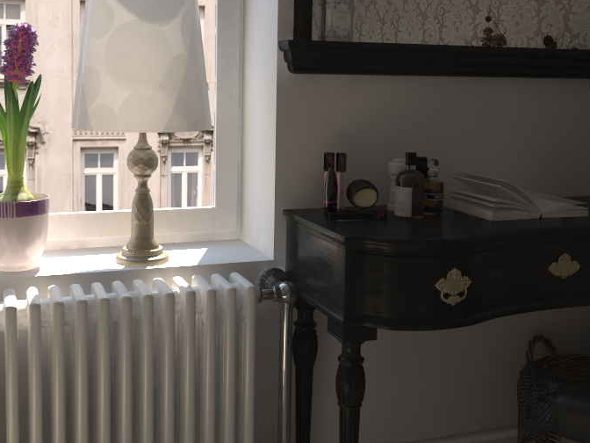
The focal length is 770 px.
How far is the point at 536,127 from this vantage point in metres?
2.20

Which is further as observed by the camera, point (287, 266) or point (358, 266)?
point (287, 266)

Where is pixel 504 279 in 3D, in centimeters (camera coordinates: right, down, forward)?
(46, 13, 176)

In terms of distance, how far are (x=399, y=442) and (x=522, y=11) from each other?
4.03 feet

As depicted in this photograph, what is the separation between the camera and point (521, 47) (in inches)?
84.0

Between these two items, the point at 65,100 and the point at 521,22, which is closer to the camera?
the point at 65,100

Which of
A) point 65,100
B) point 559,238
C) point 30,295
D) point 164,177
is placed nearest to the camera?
point 30,295

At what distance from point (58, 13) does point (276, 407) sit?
1.15 meters

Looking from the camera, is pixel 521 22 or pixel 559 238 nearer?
pixel 559 238

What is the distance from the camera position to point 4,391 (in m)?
1.74

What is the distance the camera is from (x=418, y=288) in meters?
1.64

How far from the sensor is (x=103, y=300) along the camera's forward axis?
65.2 inches

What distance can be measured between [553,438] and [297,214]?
2.99 feet

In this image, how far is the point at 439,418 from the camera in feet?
7.37

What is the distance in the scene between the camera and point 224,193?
2144mm

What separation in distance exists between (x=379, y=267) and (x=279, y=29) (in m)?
0.64

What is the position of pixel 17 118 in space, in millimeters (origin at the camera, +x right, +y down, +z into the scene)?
(-661, -245, 1807)

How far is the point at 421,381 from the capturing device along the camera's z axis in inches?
86.7

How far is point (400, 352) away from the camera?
216cm

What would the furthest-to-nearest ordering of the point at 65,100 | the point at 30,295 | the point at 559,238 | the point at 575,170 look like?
the point at 575,170, the point at 65,100, the point at 559,238, the point at 30,295

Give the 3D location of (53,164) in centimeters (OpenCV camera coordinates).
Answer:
(-62, -15, 197)

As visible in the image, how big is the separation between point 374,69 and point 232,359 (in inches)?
31.2

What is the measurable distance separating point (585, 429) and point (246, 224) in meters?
1.03
